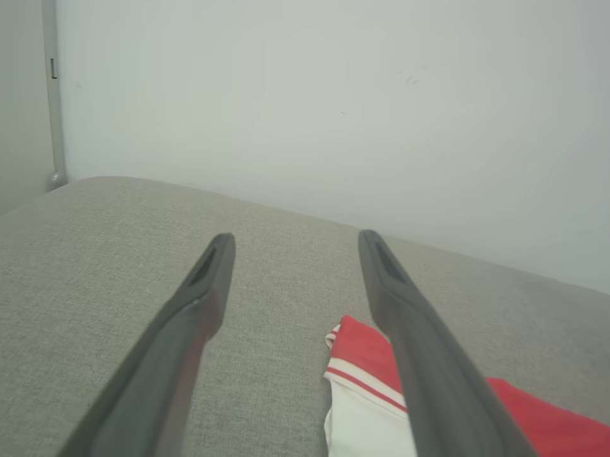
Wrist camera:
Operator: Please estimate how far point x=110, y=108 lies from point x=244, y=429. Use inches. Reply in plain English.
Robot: I get 26.0 inches.
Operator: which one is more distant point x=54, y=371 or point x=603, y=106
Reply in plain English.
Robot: Point x=603, y=106, it's more distant.
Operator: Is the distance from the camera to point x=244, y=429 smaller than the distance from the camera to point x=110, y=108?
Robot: Yes.
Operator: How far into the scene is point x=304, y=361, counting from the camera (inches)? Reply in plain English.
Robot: I'd say 10.2 inches.
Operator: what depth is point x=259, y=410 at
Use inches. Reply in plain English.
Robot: Close to 8.5 inches.
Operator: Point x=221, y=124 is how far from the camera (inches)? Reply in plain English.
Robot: Approximately 24.6 inches.
